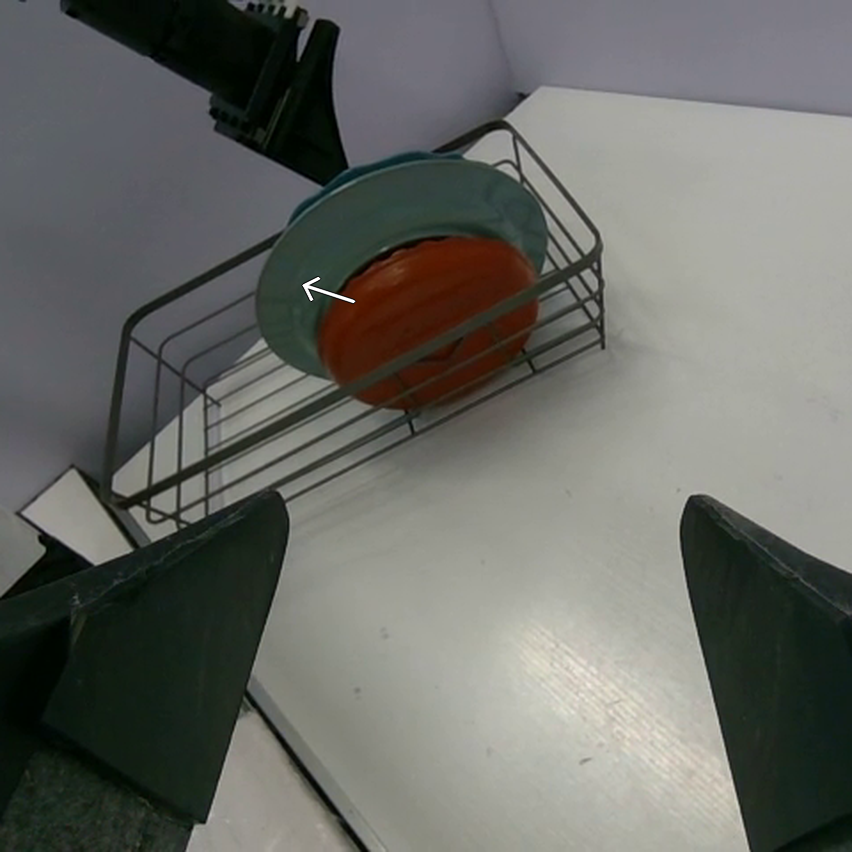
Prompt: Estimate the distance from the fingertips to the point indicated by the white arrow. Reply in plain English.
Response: The point indicated by the white arrow sits 13.7 in from the gripper's fingertips.

